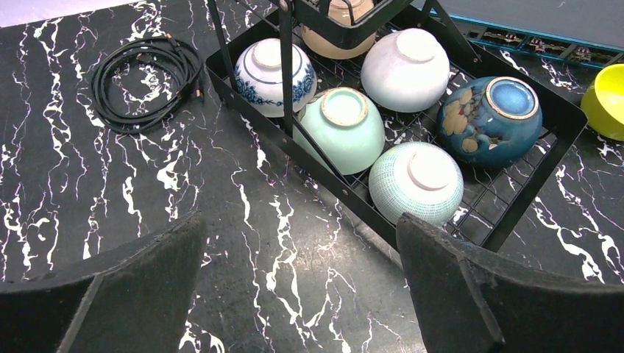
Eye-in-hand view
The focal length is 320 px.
Prompt: Is it more than 20 centimetres from the camera to the point at (600, 135)?
Response: Yes.

Prompt: please estimate depth for the point at (342, 317)
Response: 35.9 centimetres.

Prompt: Distance of the point at (103, 195) from the lens?
Response: 41.0 centimetres.

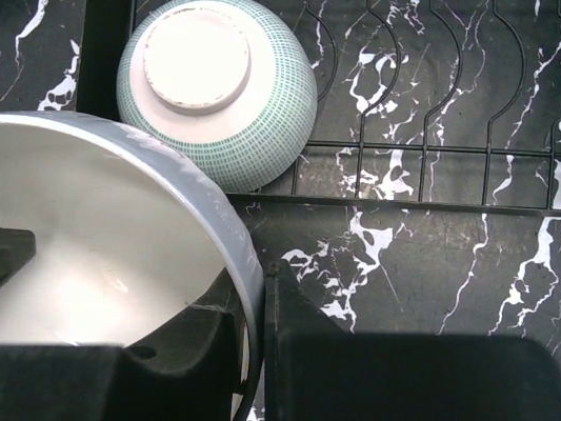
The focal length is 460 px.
Prompt: Is it more than 10 centimetres from the camera to the point at (69, 254)?
Response: Yes.

Prompt: please estimate depth for the point at (360, 171)
Response: 28.1 centimetres.

Prompt: Distance of the point at (33, 221) from the lens?
Response: 15.4 centimetres.

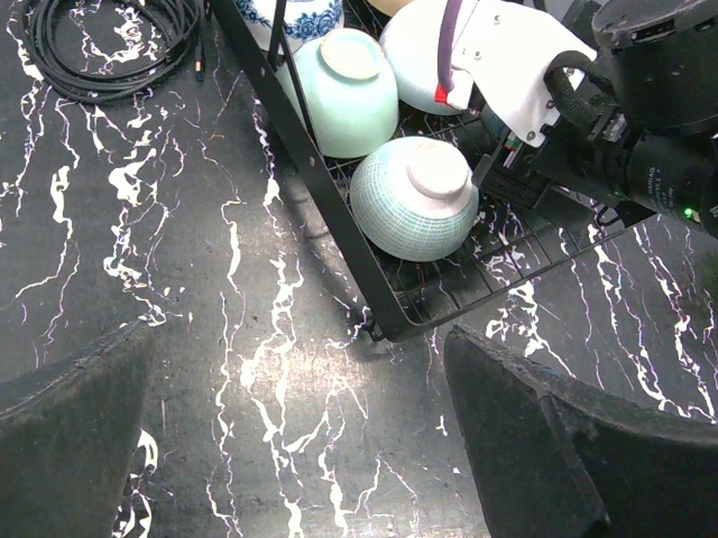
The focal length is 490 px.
Prompt: Is it more than 10 centimetres from the camera to the point at (8, 427)?
Response: No.

Prompt: please estimate depth for the point at (367, 281)
Response: 37.4 centimetres.

Prompt: Distance of the point at (88, 221) from the lens?
Response: 37.4 centimetres.

